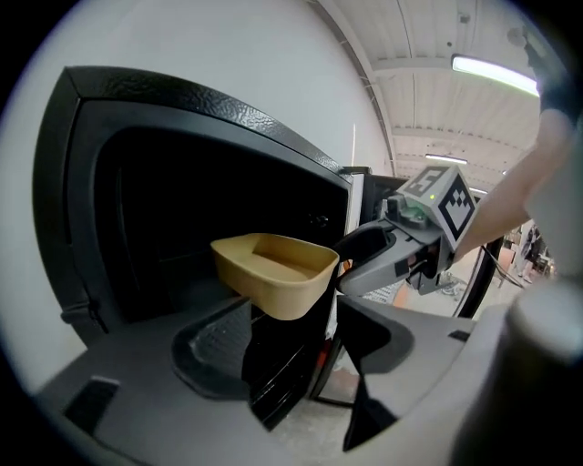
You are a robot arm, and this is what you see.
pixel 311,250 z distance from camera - 15.7 cm
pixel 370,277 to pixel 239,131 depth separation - 4.0 cm
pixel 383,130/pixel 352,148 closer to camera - pixel 352,148
